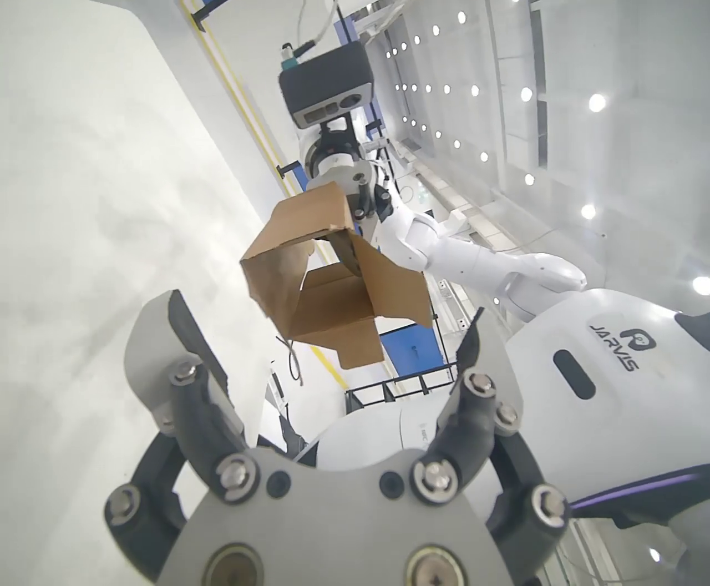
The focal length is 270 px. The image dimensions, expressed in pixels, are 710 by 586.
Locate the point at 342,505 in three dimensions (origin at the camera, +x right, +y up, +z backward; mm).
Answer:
(1, -42, -52)

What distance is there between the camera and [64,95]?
258 mm

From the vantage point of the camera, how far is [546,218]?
461.1 cm

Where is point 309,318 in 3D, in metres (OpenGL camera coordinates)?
(-0.026, -0.019, -0.237)

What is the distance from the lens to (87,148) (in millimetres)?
276

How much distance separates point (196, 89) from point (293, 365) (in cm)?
203.6

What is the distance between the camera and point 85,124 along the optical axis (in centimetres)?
27.9

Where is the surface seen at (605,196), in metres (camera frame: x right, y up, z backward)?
(3.737, 1.427, -3.468)

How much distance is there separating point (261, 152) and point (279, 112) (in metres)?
0.428

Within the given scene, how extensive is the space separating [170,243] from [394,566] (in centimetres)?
41.8

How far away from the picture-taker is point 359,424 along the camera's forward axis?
503 millimetres

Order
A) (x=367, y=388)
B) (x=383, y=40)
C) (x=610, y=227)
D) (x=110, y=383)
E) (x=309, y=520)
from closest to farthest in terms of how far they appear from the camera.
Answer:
(x=309, y=520) → (x=110, y=383) → (x=367, y=388) → (x=610, y=227) → (x=383, y=40)

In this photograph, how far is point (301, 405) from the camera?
68.24 inches

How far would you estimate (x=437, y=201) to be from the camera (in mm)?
6485

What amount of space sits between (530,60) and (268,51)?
396.3cm

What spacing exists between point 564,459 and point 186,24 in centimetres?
320.5

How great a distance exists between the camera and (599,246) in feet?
12.606

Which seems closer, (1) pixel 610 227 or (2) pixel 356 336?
(2) pixel 356 336

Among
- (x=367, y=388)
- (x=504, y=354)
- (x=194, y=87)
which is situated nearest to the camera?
(x=504, y=354)

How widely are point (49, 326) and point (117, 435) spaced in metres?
0.110

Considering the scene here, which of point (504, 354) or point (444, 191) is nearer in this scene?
point (504, 354)

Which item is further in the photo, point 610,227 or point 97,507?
point 610,227

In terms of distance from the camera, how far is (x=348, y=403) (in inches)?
99.88
